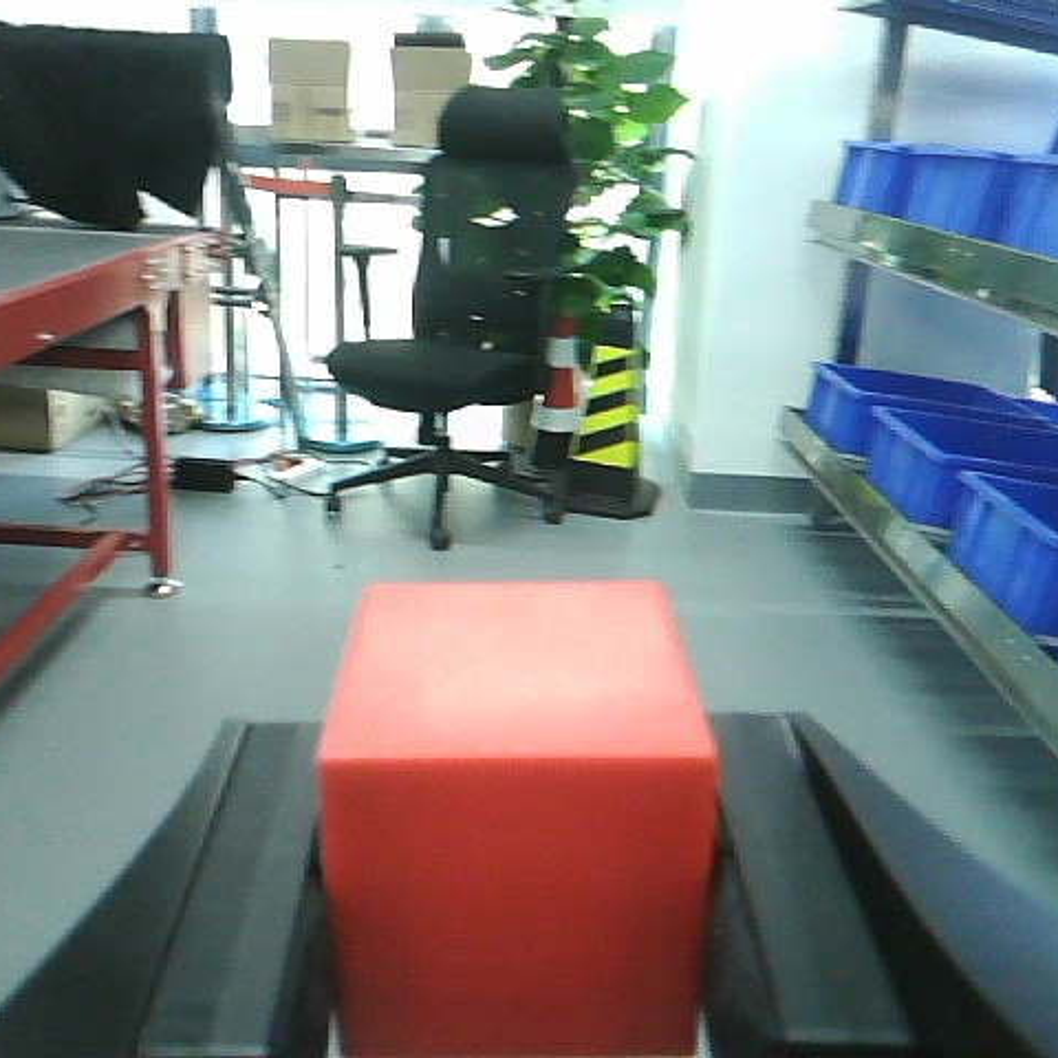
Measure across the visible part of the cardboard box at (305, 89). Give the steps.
Actual size ≈ 23.8 cm
Endpoints: (272, 89), (347, 89)
Apparent size = 347 - 272 = 75 px
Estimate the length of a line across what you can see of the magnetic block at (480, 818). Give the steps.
Actual size ≈ 3.3 cm
Endpoints: (322, 818), (715, 818)
Apparent size = 715 - 322 = 393 px
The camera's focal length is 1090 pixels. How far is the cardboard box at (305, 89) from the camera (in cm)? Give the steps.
Depth = focal length × actual size / apparent size = 1090 × 23.8 / 75 = 345.9 cm
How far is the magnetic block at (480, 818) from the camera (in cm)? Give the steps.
Depth = focal length × actual size / apparent size = 1090 × 3.3 / 393 = 9.2 cm
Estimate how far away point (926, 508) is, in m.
2.053
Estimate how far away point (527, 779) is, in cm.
9.3
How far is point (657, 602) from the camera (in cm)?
11.0
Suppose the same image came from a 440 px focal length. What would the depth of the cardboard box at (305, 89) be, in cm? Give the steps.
Depth = focal length × actual size / apparent size = 440 × 23.8 / 75 = 139.6 cm
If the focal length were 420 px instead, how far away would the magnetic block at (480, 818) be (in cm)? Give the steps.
Depth = focal length × actual size / apparent size = 420 × 3.3 / 393 = 3.5 cm
